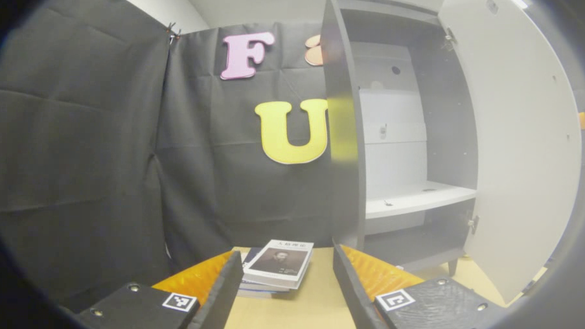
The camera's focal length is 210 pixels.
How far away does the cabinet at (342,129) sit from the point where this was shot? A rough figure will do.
Along the camera's viewing axis, the cabinet at (342,129) is 52 centimetres out.
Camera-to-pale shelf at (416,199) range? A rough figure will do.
The distance between the lens and the pale shelf at (416,199) is 47 centimetres.
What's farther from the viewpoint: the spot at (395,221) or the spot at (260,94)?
Of the spot at (395,221) and the spot at (260,94), the one sitting further away is the spot at (260,94).
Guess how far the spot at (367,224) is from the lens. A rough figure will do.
Measured from the camera, the spot at (367,224) is 70 centimetres away.
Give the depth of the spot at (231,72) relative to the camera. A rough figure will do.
Seen from the camera, the spot at (231,72) lies at a depth of 96 centimetres.
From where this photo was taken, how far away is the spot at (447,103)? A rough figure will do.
From where the picture was taken, the spot at (447,103) is about 52 centimetres away.
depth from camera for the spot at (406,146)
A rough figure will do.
From where the picture was taken, the spot at (406,146) is about 70 centimetres away.
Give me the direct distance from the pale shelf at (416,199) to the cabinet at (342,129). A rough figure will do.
Measured in 3D, the distance from the pale shelf at (416,199) to the cabinet at (342,129) is 29 centimetres.
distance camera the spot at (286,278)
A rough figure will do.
Measured from the camera, the spot at (286,278) is 50 centimetres away.
